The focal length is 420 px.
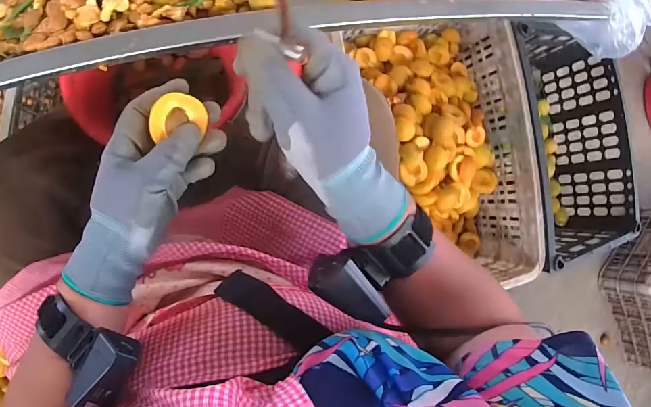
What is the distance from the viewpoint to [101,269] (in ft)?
0.852

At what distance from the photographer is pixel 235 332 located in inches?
12.60

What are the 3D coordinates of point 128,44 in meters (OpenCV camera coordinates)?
(-0.189, -0.151, 0.348)

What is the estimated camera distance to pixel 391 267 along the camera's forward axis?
0.294 meters

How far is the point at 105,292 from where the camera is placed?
0.860 ft

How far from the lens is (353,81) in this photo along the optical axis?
9.81 inches

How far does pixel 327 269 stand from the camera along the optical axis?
28.9 cm

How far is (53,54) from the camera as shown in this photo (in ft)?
1.085

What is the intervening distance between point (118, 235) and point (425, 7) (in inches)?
15.11

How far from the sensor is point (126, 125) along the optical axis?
0.289m

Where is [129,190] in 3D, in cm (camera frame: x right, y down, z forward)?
(-13.6, -0.7, 26.9)

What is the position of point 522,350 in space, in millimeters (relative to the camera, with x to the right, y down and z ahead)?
(152, 115, 280)

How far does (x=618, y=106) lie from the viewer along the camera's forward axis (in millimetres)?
761

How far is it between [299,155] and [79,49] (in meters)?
0.272
